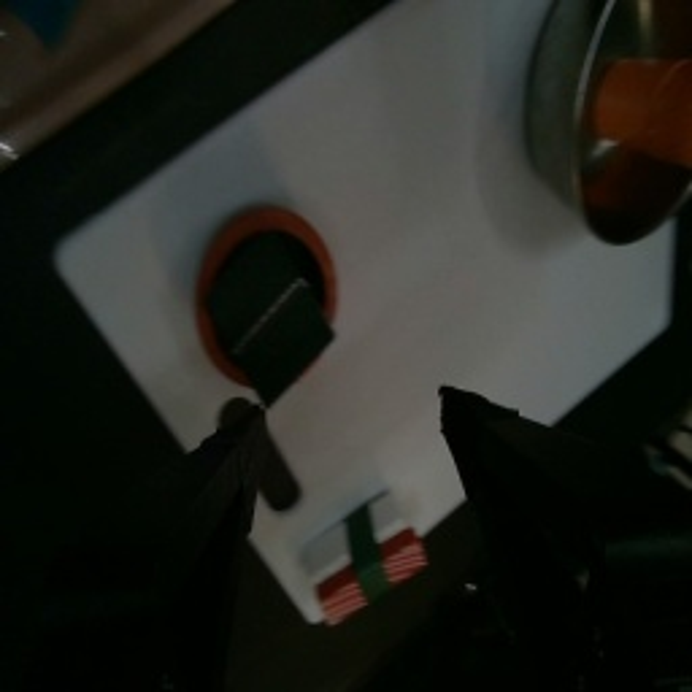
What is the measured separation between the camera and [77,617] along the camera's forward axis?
6.8 centimetres

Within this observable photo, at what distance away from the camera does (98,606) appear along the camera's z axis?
6.8 cm

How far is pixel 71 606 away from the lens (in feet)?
0.22
